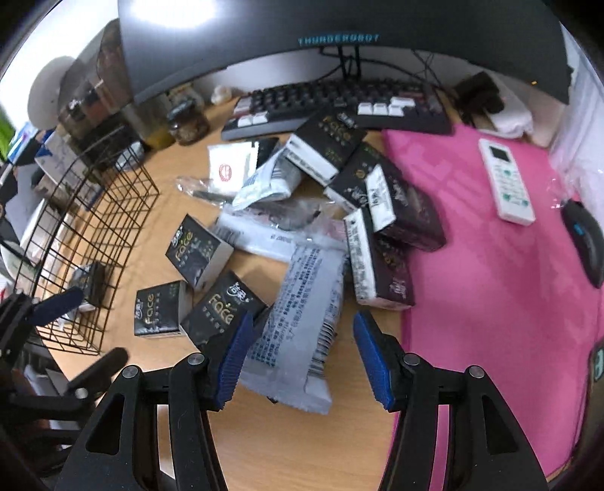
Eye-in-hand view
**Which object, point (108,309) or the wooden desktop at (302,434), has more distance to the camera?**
Point (108,309)

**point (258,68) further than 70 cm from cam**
No

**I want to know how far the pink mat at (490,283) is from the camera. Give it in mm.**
About 138 mm

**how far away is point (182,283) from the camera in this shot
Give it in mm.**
About 179 mm

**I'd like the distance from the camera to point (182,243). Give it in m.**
About 0.191 m

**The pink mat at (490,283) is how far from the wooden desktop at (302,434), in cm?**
About 17.9 cm

